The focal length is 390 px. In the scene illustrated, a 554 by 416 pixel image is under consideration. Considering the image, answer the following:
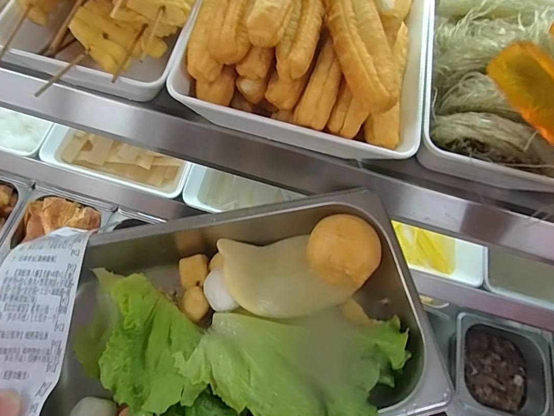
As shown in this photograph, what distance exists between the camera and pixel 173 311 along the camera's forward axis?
31.9cm

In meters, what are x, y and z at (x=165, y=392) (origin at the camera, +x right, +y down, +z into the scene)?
(-0.078, 0.126, 0.280)

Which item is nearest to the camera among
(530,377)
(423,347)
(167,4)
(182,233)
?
(167,4)

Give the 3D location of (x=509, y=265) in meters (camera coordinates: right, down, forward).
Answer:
(0.361, 0.084, 0.661)

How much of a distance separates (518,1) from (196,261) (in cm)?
38.5

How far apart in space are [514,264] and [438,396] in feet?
1.410

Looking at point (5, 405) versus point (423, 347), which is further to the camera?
point (423, 347)

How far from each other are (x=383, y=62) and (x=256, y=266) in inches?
7.56

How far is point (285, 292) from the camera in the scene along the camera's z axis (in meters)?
0.342

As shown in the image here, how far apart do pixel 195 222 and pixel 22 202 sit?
613 mm

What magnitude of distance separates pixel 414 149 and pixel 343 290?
139mm

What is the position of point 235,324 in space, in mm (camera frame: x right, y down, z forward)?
(-34, 90, 316)

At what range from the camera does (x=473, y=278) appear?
1.776ft

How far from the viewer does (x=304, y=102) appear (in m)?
0.283

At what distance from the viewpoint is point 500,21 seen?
344mm

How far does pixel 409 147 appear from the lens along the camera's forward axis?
11.87 inches

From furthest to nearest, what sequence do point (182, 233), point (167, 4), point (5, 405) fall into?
point (182, 233) → point (167, 4) → point (5, 405)

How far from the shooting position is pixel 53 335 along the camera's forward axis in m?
0.277

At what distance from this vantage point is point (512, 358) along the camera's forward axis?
2.801ft

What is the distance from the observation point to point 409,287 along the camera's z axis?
0.335m

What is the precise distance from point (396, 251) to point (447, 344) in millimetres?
599

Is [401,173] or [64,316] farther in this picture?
[401,173]

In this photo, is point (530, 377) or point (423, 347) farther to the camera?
point (530, 377)
